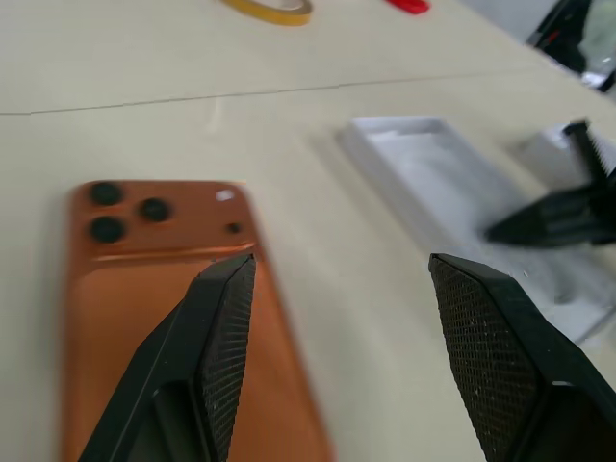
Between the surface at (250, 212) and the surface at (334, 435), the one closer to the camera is the surface at (334, 435).
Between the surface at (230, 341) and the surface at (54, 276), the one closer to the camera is the surface at (230, 341).
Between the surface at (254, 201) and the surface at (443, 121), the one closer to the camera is the surface at (254, 201).
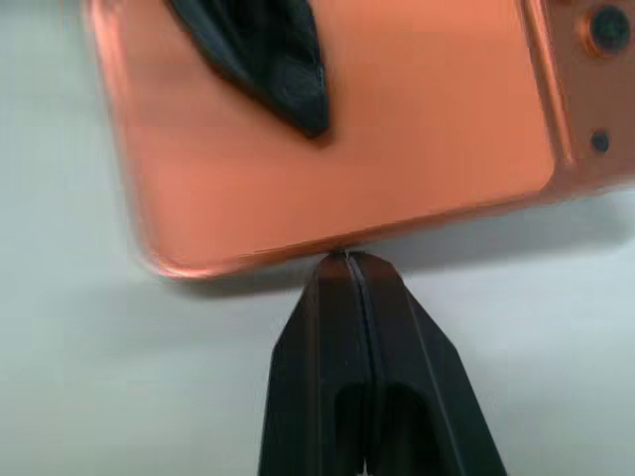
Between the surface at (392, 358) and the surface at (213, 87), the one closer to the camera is the surface at (392, 358).
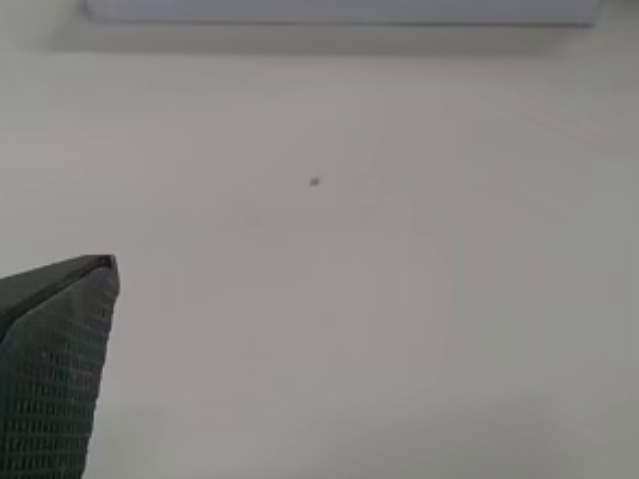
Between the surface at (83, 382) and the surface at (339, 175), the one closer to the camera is the surface at (83, 382).
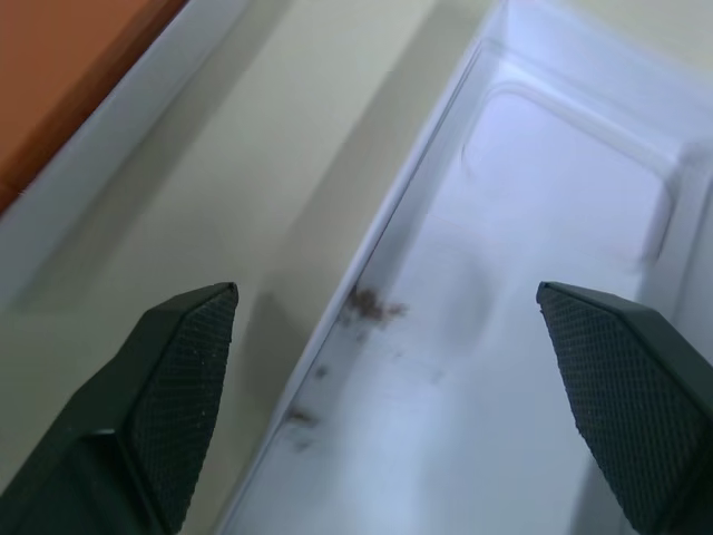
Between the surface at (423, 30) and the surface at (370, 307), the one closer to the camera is the surface at (370, 307).
